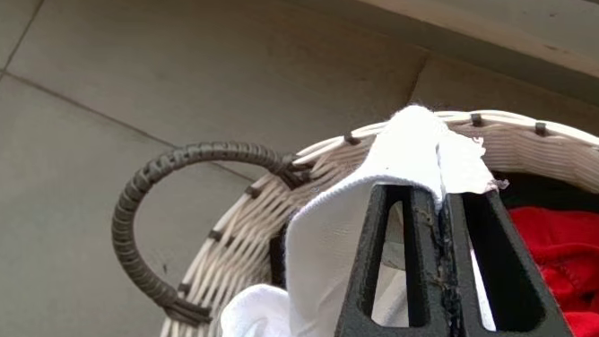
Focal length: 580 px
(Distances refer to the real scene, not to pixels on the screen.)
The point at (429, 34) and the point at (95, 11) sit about 49.7 cm from each other.
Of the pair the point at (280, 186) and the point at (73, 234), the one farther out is the point at (73, 234).
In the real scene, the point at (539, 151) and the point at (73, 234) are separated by 63.6 cm, point to point.
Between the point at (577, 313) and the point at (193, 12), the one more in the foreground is the point at (577, 313).
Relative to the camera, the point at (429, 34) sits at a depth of 65.1 cm.
